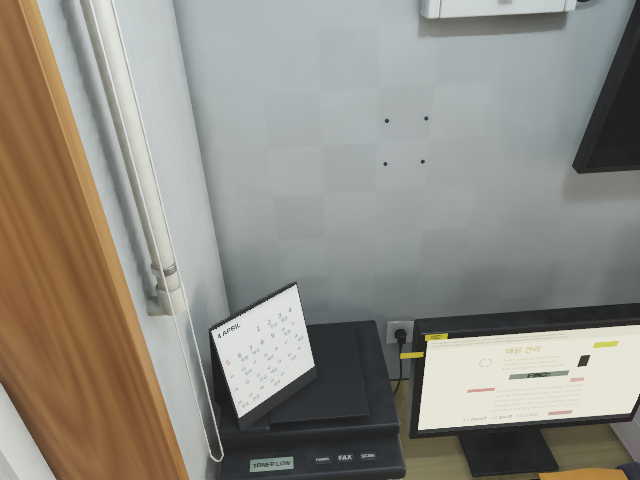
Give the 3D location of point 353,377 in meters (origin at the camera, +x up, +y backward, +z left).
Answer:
(-0.300, -1.037, -0.073)

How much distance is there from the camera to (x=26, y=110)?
42.6cm

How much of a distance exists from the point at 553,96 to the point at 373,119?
409 mm

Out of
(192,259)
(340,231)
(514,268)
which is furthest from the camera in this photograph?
(514,268)

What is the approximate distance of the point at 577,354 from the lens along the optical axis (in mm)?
999

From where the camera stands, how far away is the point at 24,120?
430mm

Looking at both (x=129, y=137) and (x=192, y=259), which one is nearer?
(x=129, y=137)

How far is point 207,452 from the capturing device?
0.967 m

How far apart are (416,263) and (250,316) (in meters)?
0.569

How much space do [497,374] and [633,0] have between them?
2.706 ft

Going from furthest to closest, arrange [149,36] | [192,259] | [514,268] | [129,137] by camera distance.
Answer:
1. [514,268]
2. [192,259]
3. [149,36]
4. [129,137]

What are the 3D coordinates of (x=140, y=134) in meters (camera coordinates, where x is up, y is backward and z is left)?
(0.120, -0.541, 0.204)

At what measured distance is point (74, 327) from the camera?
1.836 feet

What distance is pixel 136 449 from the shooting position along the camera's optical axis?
685mm

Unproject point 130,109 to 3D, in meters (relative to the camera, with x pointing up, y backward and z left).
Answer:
(0.143, -0.520, 0.207)

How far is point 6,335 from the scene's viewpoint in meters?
0.560

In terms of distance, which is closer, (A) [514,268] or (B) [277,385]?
(B) [277,385]

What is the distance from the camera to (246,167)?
111.8 cm

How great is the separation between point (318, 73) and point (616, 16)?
0.632 meters

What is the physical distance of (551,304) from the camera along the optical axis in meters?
1.405

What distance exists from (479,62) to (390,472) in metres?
0.864

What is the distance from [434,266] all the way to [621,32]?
676 mm
